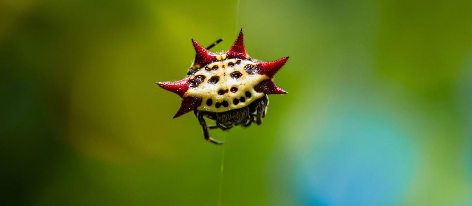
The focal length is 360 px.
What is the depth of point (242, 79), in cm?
3.3
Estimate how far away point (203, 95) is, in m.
0.033
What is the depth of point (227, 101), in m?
0.033
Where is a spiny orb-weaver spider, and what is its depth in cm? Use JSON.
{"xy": [226, 87], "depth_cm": 3.3}
